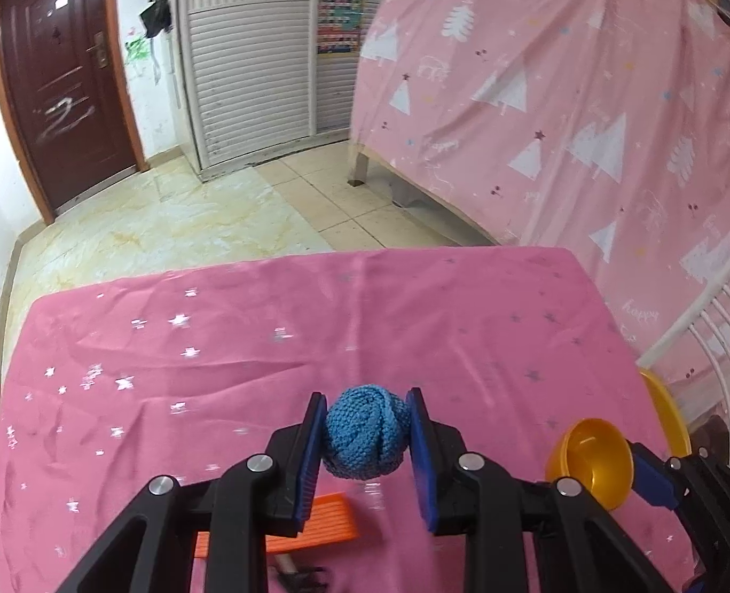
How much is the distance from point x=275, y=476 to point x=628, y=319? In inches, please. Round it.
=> 45in.
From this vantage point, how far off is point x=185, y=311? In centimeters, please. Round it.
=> 22cm.
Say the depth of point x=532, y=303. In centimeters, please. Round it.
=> 25cm.
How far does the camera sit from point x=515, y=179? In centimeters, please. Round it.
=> 100cm.
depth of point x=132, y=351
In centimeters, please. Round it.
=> 19cm.
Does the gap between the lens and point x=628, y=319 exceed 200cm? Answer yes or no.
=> No.
